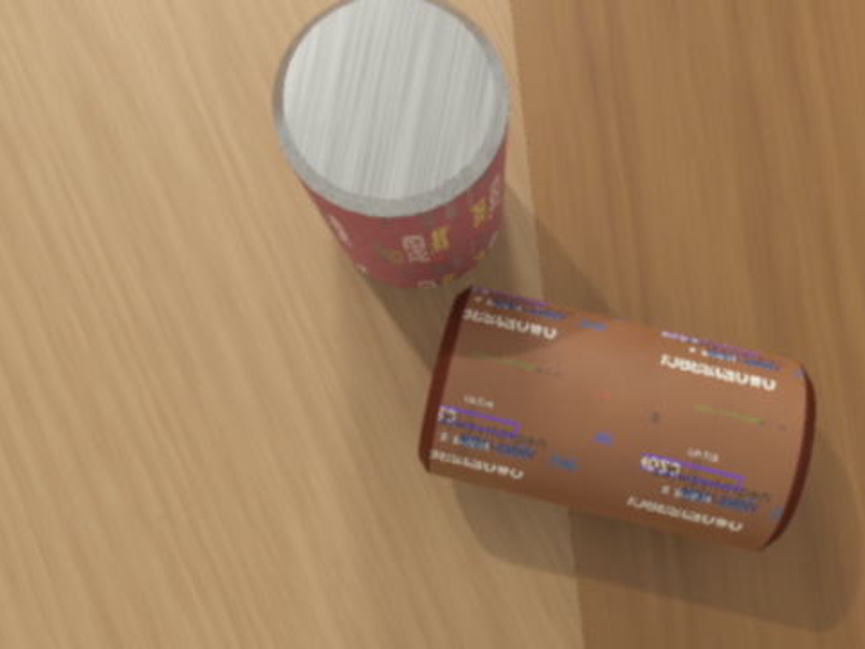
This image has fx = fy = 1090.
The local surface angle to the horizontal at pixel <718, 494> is 34 deg.
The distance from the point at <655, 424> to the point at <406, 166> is 11.3 centimetres.
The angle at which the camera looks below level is 81 deg.
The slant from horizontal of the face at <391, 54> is 0 deg.
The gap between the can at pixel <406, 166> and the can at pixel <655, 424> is 1.0 centimetres.
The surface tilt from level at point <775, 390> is 34 deg.
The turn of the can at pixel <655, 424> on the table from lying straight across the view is 14 deg.
